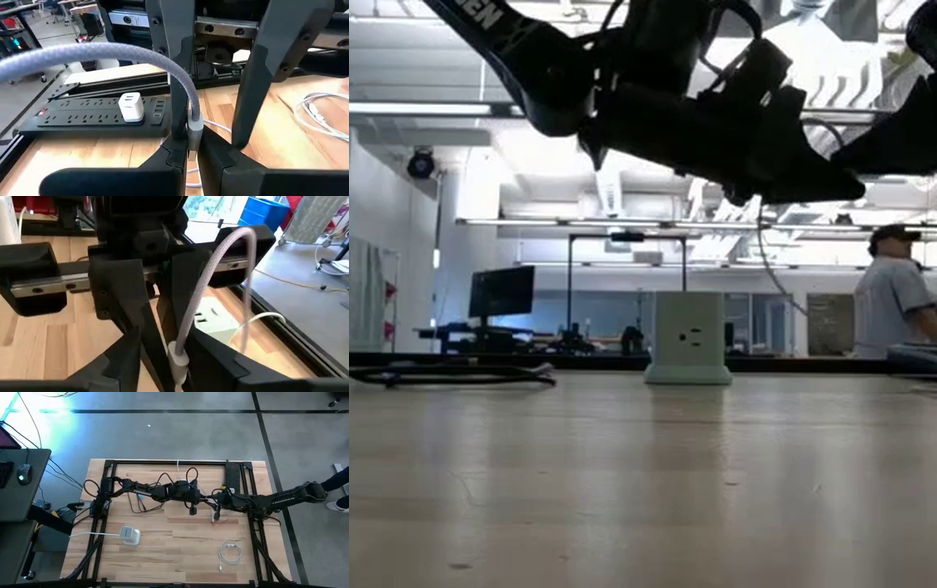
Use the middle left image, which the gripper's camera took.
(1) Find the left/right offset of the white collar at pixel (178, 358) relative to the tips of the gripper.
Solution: 5mm right
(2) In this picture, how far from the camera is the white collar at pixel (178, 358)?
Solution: 100mm
